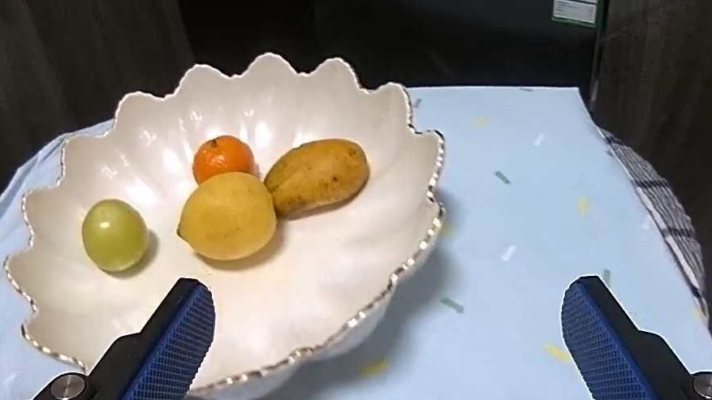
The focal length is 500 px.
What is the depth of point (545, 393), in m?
0.23
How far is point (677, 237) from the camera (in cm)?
29.4
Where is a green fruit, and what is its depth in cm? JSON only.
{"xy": [114, 235], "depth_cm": 28.6}
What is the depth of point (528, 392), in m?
0.23
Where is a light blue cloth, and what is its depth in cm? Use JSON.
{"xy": [543, 203], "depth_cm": 33.3}
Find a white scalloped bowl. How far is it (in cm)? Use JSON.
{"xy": [299, 316], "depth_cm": 27.4}
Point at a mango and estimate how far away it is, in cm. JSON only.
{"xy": [317, 187], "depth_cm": 32.5}
